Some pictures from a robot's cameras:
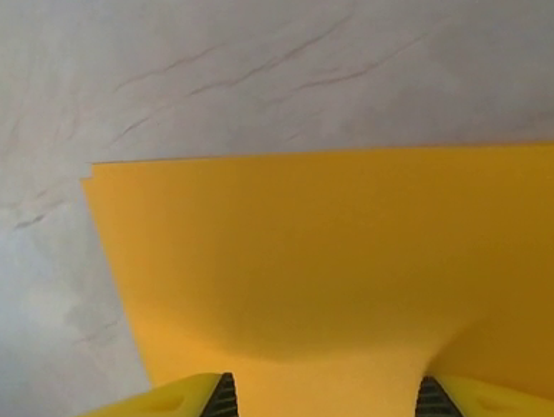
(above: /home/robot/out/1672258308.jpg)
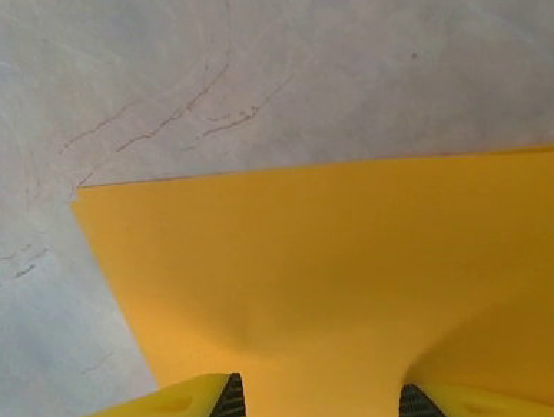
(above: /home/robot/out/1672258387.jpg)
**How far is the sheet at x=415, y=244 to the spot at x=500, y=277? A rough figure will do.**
Measured in 3D, the distance from the sheet at x=415, y=244 to the spot at x=500, y=277 is 1 cm.

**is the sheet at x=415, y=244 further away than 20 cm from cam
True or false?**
false

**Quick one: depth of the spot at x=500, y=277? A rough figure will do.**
Measured from the camera, the spot at x=500, y=277 is 7 cm away.

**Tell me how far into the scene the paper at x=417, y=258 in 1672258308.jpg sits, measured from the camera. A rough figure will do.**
Seen from the camera, the paper at x=417, y=258 in 1672258308.jpg lies at a depth of 8 cm.

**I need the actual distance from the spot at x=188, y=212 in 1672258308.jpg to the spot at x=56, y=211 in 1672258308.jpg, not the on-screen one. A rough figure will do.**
The Euclidean distance from the spot at x=188, y=212 in 1672258308.jpg to the spot at x=56, y=211 in 1672258308.jpg measures 3 cm.

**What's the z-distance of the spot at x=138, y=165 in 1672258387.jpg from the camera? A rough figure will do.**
The distance between the camera and the spot at x=138, y=165 in 1672258387.jpg comes out to 10 cm.

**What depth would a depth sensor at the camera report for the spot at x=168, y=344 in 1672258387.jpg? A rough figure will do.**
The distance between the lens and the spot at x=168, y=344 in 1672258387.jpg is 11 cm.

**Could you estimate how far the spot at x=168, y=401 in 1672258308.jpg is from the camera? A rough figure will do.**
The spot at x=168, y=401 in 1672258308.jpg has a depth from the camera of 8 cm.

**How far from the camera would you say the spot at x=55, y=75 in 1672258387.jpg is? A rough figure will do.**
The spot at x=55, y=75 in 1672258387.jpg sits 10 cm from the camera.

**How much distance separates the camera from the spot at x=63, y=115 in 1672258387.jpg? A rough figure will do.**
The distance from the camera to the spot at x=63, y=115 in 1672258387.jpg is 10 cm.

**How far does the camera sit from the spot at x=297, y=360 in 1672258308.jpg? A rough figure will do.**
From the lens, the spot at x=297, y=360 in 1672258308.jpg is about 10 cm away.

